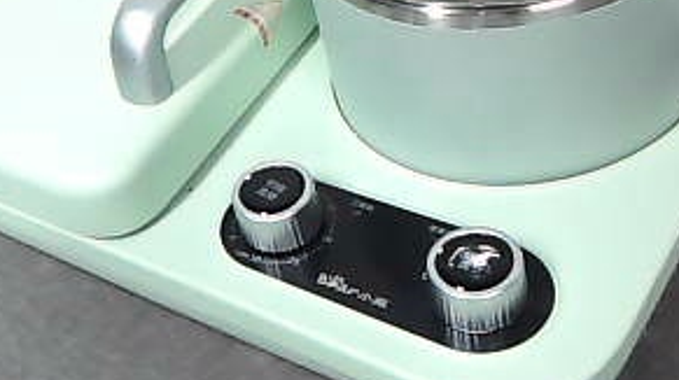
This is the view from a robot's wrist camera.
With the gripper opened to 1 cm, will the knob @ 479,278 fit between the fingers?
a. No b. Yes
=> a
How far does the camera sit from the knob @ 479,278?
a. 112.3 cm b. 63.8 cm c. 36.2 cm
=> c
